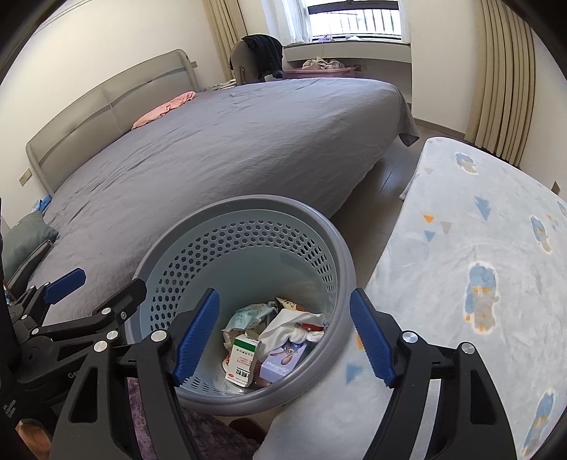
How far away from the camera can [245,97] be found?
2.819ft

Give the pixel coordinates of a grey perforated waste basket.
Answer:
(247, 208)

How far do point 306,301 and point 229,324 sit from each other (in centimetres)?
14.9

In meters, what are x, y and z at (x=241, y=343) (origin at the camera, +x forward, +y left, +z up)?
(0.298, 0.065, -0.152)

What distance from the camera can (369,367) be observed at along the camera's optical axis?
0.145 meters

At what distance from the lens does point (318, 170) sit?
1.610 feet

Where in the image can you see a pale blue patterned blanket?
(478, 265)

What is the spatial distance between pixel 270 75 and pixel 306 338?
201.9 cm

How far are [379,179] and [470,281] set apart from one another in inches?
39.49

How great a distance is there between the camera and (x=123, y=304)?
10.6cm

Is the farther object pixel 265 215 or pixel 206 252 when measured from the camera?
pixel 206 252

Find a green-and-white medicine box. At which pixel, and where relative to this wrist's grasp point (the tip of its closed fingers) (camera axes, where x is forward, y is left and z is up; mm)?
(243,360), offset (162, 65, -144)

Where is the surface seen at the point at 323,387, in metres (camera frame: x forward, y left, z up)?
(0.142, -0.030, -0.115)

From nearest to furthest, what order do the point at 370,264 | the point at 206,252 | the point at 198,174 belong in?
1. the point at 206,252
2. the point at 198,174
3. the point at 370,264

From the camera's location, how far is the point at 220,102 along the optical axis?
2.977ft

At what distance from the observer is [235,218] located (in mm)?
310

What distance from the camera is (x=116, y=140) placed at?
140.1cm

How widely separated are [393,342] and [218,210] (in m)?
0.279

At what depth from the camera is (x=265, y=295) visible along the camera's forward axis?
0.427m

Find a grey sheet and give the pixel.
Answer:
[230, 149]

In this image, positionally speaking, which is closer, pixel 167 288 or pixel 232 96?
pixel 167 288

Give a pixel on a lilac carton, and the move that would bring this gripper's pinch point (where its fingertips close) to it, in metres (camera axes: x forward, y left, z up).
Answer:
(283, 363), offset (0.151, 0.003, -0.140)
